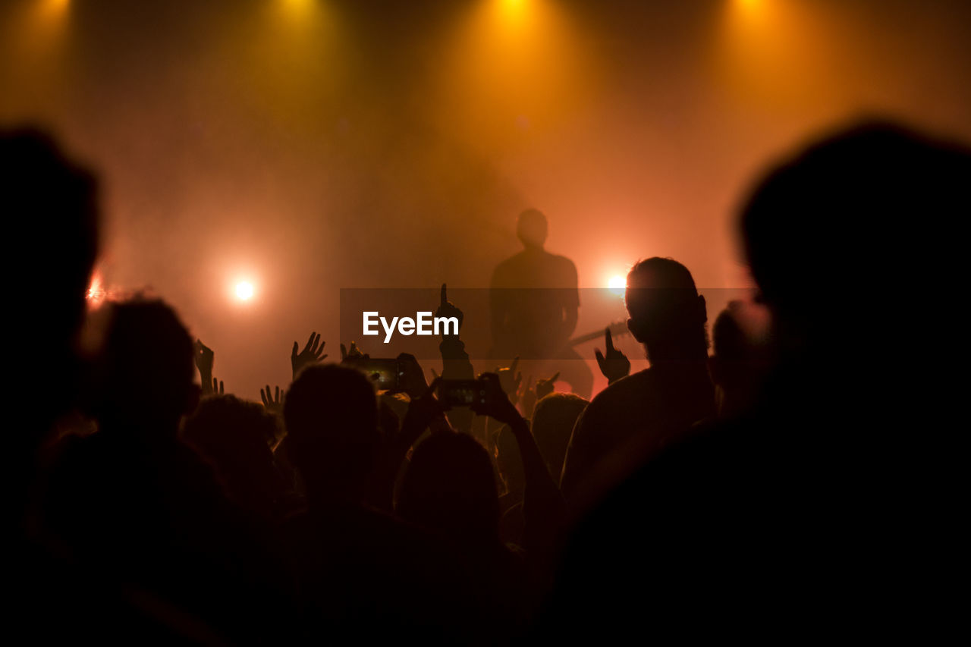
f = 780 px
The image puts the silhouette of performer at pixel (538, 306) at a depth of 3.99 m.
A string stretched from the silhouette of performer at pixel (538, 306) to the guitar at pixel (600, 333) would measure 0.54 m.
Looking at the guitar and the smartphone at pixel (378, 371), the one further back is the guitar.
